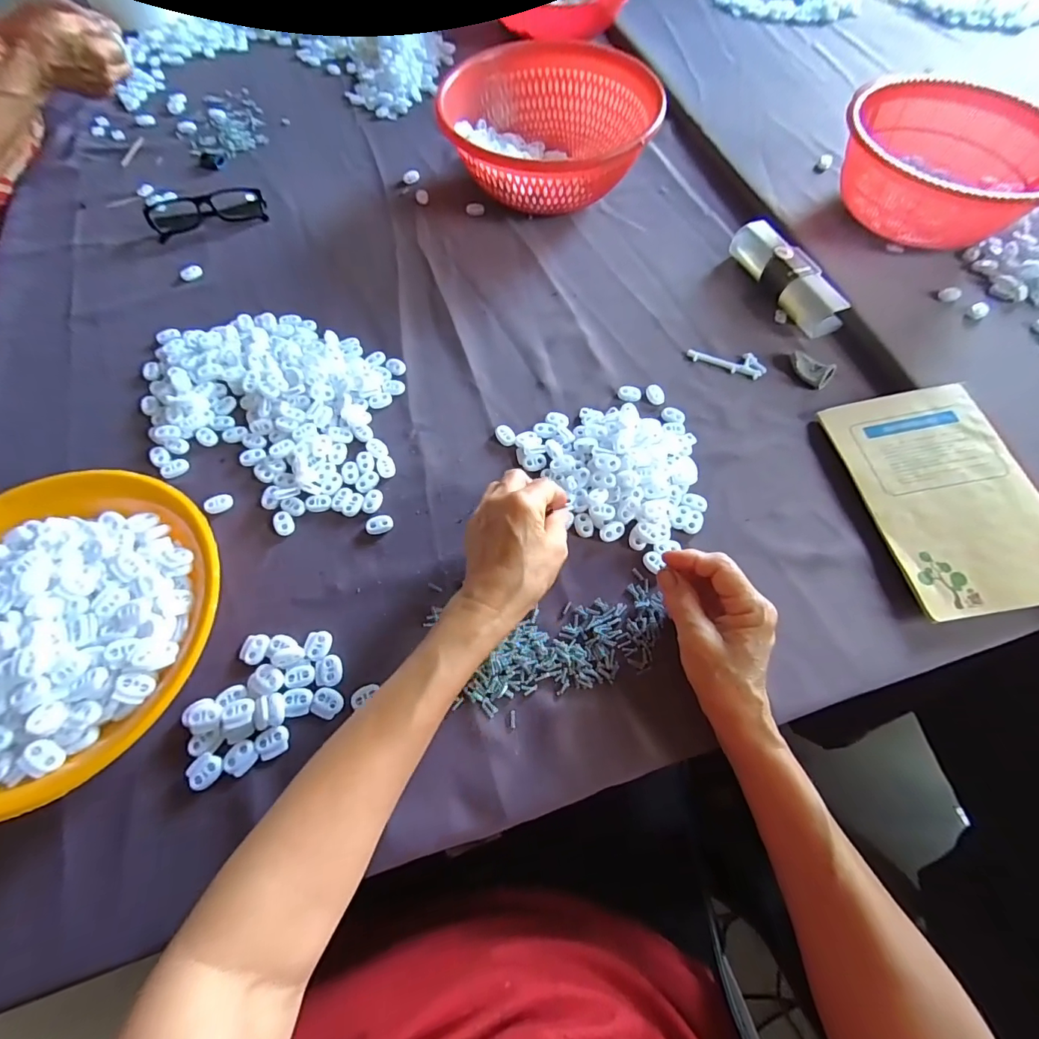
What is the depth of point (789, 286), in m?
0.505
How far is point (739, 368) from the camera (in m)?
0.486
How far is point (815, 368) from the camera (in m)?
0.471
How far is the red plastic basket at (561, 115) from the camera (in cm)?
58.3
